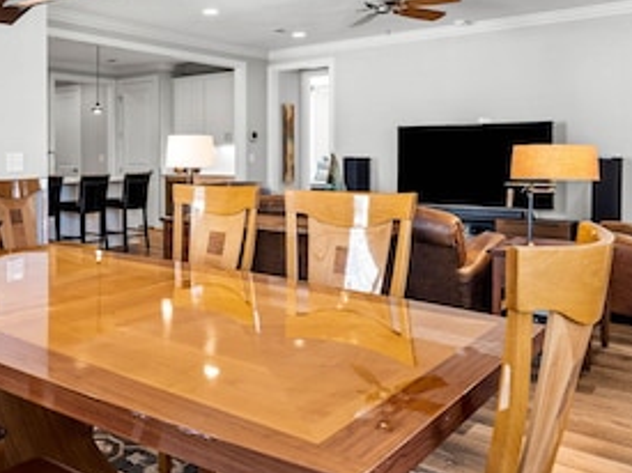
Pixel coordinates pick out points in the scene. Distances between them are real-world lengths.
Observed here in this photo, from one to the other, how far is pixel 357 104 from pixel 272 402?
731 cm

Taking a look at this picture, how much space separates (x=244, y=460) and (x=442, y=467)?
1982mm

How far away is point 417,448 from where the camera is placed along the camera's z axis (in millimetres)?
1037

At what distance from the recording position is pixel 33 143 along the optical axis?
3777 mm

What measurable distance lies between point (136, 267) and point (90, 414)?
122 centimetres

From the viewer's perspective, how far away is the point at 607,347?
449cm

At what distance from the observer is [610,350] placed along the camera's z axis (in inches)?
175

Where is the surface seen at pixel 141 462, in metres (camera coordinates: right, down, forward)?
(-0.67, 0.85, 2.55)

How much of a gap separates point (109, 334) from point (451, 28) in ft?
22.1

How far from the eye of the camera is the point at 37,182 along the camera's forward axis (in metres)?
2.94

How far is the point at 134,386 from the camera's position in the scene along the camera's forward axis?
1.12m

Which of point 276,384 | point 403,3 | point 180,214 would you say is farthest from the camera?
point 403,3

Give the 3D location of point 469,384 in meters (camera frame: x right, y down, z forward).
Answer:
(0.24, 0.24, 1.25)

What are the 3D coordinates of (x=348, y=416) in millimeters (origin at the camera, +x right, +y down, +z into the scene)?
(37, 267, 1080)

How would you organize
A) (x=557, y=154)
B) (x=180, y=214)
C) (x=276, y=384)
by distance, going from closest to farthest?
(x=276, y=384)
(x=180, y=214)
(x=557, y=154)

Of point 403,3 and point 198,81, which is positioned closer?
point 403,3

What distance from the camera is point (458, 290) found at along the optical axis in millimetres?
3605

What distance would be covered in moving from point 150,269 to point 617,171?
5.68m

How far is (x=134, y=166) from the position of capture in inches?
385

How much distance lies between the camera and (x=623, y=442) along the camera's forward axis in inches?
122

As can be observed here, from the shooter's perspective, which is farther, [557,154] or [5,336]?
[557,154]

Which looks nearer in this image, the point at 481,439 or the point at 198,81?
the point at 481,439

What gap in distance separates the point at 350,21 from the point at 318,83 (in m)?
2.73
